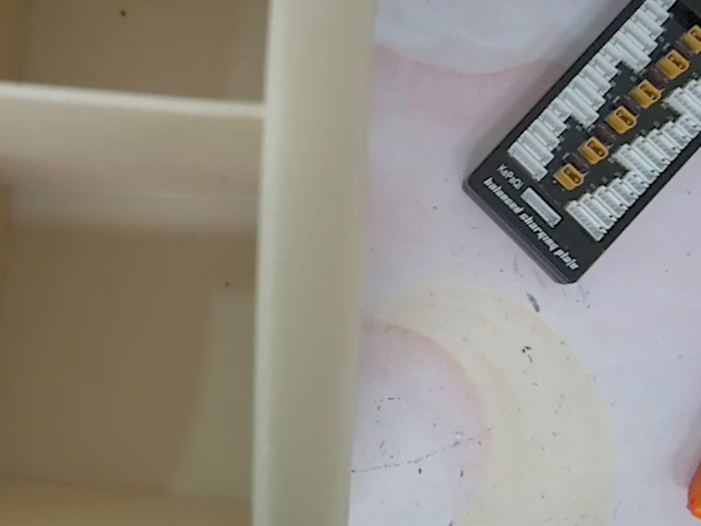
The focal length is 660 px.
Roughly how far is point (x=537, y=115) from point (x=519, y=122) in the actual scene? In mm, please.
As the crow flies, point (x=537, y=115) to point (x=519, y=122) is 9mm.
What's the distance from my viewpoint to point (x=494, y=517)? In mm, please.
The depth at point (x=494, y=517) is 336mm.
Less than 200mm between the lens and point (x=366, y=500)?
no
